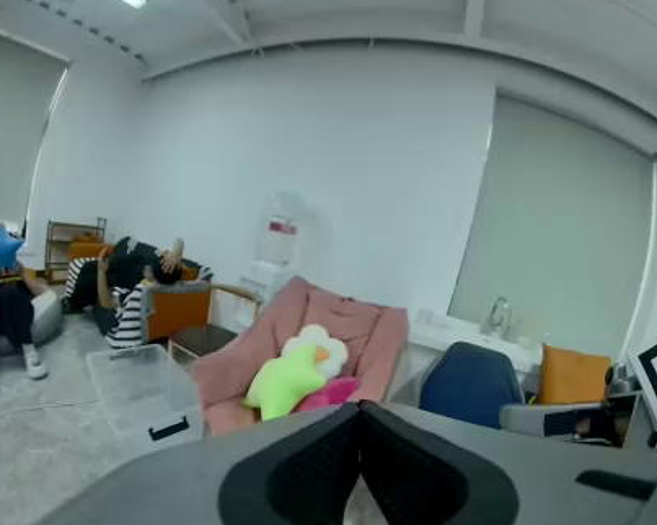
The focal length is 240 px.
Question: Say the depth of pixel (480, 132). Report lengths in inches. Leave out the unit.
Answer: 54.4

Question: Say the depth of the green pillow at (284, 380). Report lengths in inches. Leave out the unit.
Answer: 29.8

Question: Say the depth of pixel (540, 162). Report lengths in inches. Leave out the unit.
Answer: 52.5

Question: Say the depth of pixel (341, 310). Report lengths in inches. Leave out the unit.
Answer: 46.1

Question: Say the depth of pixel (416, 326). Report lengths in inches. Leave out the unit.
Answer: 46.6

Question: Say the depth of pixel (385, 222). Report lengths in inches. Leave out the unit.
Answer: 61.5

